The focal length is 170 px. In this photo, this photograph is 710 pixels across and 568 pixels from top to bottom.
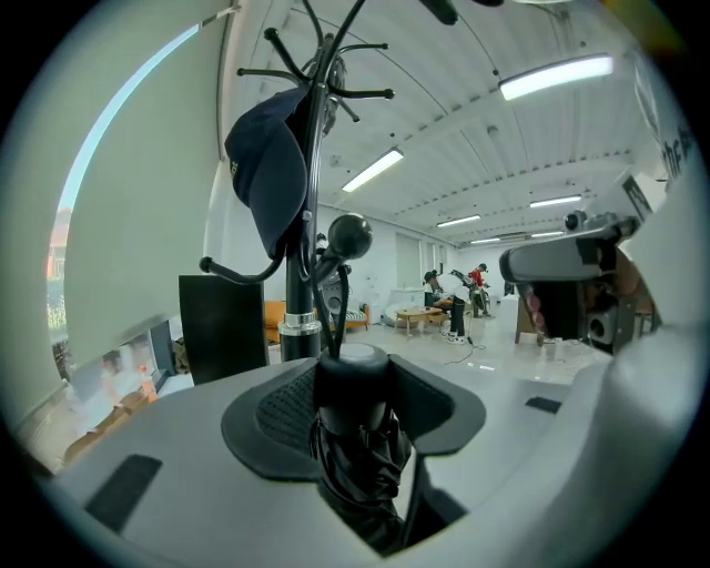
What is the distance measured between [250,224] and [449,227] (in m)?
4.982

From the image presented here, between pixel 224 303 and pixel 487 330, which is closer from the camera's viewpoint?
pixel 224 303

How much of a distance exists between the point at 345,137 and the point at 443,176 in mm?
1817

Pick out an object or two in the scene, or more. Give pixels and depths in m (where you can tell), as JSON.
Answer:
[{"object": "folded black umbrella", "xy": [356, 466]}, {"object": "coat stand", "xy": [298, 301], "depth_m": 0.187}, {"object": "ball-tipped hook", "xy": [351, 235], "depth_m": 0.076}]

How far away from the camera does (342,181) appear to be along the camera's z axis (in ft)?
9.173

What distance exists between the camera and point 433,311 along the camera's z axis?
2.941 m

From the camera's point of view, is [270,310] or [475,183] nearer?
[270,310]

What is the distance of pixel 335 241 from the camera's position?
0.085 metres

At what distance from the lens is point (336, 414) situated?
80 millimetres

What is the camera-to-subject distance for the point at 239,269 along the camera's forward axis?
7.707 feet

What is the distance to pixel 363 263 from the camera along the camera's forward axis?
3.701 meters

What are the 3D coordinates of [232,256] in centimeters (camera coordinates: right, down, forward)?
(-190.2, -36.1, 227.9)

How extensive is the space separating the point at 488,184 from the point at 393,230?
2.497 m

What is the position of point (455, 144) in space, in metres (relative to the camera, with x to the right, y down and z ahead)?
(1.377, -1.830, 1.679)

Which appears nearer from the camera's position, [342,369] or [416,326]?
[342,369]

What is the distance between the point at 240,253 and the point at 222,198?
1.008 metres

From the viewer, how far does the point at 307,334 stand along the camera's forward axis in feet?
0.597

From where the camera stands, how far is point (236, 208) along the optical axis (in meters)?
2.308
